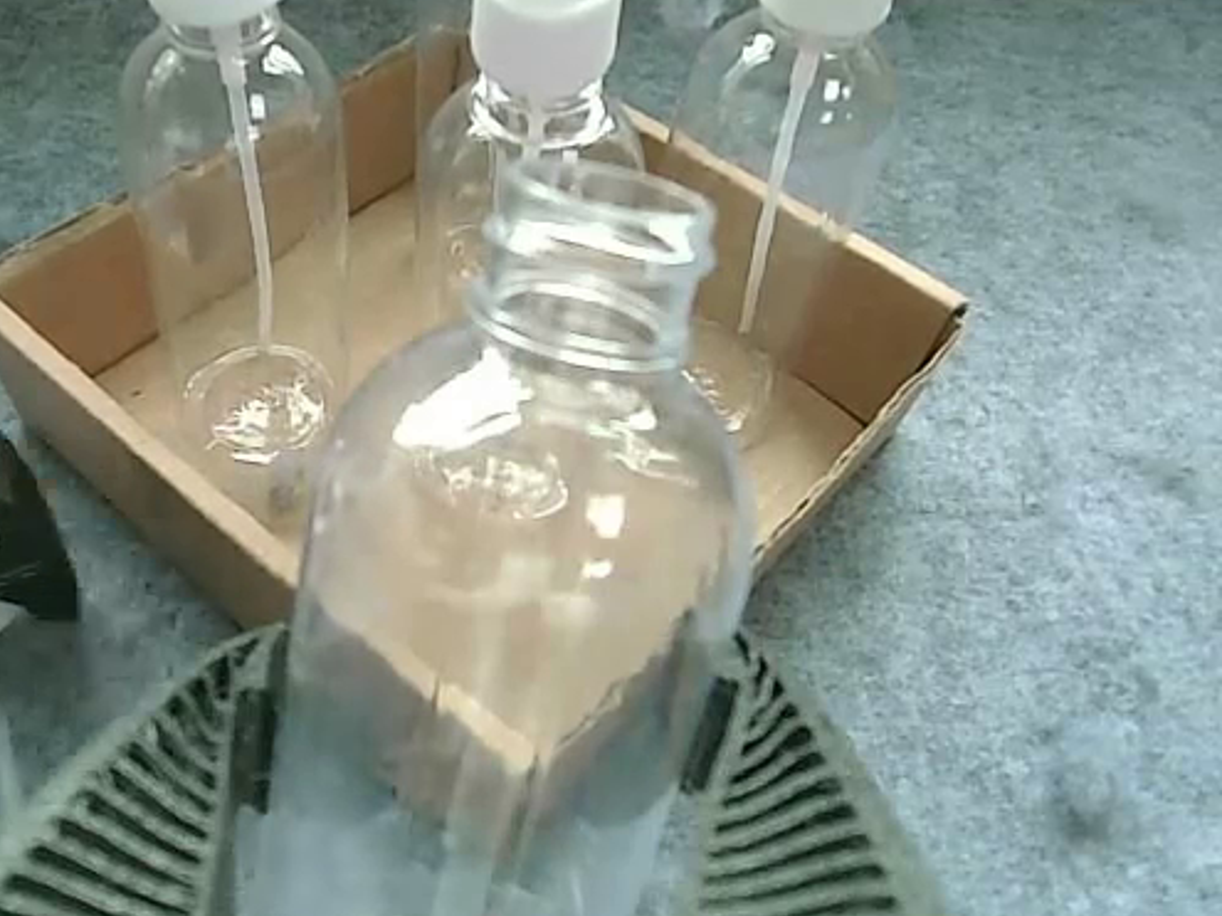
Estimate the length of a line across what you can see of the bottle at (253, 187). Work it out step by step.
Real size ~ 3.9 cm
Edge pixels: (129, 187), (344, 187)
Size in the image = 344 - 129 = 215 px
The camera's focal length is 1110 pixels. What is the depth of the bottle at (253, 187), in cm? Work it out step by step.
Depth = focal length * real size / size in the image = 1110 * 3.9 / 215 = 20.1 cm
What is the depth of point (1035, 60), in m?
0.382
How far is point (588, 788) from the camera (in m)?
0.106
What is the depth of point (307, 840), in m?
0.113
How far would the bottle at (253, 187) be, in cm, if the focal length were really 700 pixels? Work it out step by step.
Depth = focal length * real size / size in the image = 700 * 3.9 / 215 = 12.7 cm
